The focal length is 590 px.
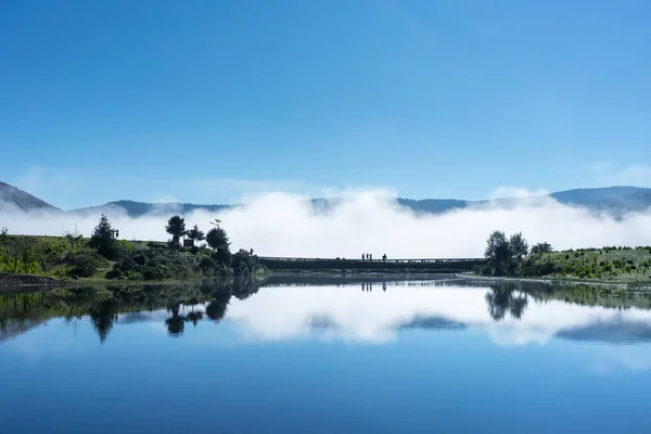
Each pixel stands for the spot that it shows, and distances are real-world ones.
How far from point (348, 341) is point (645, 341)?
1654 centimetres

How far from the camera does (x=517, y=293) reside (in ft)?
252

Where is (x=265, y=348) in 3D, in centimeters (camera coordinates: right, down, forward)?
(-314, 686, 3095)

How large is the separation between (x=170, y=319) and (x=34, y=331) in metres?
10.1

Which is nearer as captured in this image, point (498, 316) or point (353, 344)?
point (353, 344)

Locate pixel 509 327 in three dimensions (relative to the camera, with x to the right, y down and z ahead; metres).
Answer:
(12.58, 7.53, 40.66)

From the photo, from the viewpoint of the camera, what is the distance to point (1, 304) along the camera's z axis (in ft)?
178

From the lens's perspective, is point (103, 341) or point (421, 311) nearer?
point (103, 341)

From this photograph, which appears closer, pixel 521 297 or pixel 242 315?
pixel 242 315

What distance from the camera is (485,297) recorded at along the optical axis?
226 ft

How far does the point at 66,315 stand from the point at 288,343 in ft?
74.0

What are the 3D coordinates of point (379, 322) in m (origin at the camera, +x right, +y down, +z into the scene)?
(3.89, 7.65, 43.00)

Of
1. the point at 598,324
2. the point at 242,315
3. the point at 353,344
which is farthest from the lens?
the point at 242,315

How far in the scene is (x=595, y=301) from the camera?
2416 inches

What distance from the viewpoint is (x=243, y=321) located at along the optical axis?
143ft

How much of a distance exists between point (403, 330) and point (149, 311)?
2282 centimetres

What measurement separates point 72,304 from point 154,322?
58.2 ft

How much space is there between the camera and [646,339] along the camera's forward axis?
112 feet

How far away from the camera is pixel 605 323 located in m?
41.3

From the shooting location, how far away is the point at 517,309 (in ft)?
175

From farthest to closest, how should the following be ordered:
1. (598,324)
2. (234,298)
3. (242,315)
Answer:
(234,298)
(242,315)
(598,324)

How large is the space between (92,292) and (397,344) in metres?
51.6

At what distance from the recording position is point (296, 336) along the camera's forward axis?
35562mm
